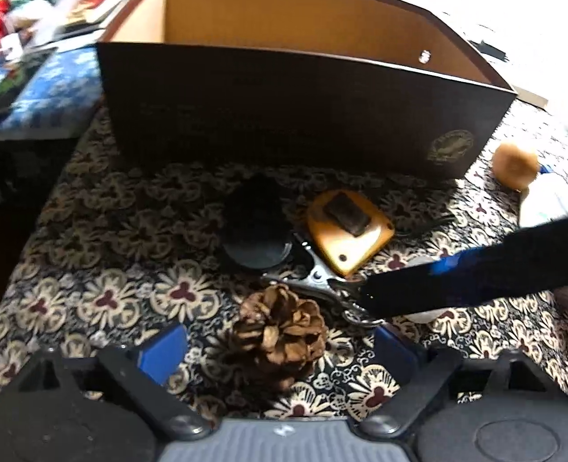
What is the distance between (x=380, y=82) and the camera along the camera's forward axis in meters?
0.177

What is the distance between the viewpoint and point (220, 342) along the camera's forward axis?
0.518 ft

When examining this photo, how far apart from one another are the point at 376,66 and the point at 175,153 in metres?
0.142

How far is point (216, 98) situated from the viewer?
7.43 inches

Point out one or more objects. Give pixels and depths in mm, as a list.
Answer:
- dark cardboard box (298, 106): 197 mm
- flower-patterned tabletop (105, 293): 158 mm

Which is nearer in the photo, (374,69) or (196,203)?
(374,69)

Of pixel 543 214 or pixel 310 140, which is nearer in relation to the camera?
pixel 310 140

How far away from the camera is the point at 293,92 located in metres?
0.188

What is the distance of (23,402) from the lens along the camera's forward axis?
0.163 feet

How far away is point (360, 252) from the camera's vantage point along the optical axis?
190 millimetres

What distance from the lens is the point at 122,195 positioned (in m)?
0.190

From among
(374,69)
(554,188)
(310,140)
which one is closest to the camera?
(374,69)

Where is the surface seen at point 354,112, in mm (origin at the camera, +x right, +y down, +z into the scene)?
(45, -76, 199)

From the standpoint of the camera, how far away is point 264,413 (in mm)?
143

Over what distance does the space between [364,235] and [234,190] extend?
85 millimetres

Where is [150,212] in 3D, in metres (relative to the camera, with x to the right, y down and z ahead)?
(-0.080, -0.012, 0.188)

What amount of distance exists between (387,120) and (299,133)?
59 mm

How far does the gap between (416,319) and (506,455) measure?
0.487 feet
